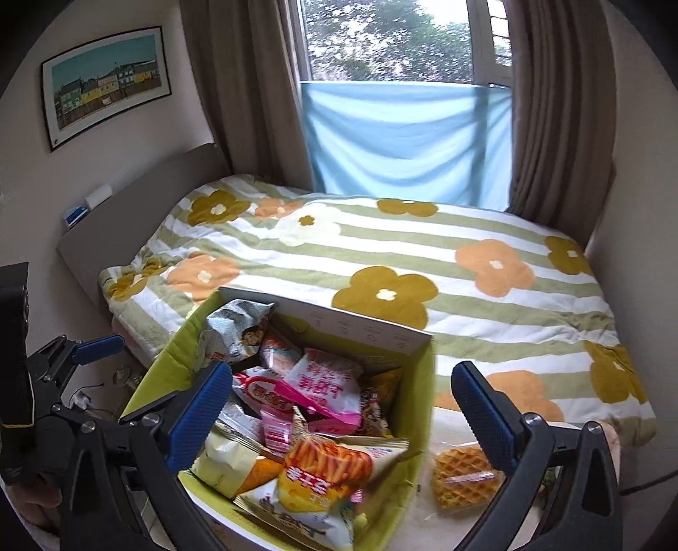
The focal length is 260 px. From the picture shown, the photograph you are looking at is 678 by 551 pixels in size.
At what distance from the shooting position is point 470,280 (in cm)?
70.5

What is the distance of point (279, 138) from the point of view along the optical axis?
1140 mm

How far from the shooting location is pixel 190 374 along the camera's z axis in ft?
1.017

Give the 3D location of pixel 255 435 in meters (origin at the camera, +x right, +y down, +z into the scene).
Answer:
(-0.090, 0.157, 0.236)

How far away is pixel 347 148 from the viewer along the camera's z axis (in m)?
1.224

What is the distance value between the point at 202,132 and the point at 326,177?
795 millimetres

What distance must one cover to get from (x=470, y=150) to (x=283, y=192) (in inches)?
38.74

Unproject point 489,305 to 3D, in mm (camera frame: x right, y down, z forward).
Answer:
(417, 45, 636)

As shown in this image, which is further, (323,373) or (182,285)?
(182,285)

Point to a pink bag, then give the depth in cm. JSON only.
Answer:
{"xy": [326, 390], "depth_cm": 26.6}

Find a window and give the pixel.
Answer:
(403, 43)

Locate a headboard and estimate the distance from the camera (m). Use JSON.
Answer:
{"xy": [127, 229], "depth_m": 0.846}

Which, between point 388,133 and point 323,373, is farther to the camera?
point 388,133

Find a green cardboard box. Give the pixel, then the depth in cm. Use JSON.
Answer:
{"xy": [161, 382], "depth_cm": 26.4}

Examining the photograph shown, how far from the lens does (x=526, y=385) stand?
40.9cm

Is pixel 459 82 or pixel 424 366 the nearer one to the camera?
pixel 424 366

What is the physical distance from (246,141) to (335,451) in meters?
1.444

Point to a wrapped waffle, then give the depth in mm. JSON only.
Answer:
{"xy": [464, 477], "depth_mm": 211}

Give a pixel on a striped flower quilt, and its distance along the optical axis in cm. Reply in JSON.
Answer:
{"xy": [424, 263], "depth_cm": 78.0}

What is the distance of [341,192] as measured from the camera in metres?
1.411

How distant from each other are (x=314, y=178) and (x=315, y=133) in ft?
0.856

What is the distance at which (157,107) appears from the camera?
2.667 feet

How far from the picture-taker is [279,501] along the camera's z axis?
13.9 cm
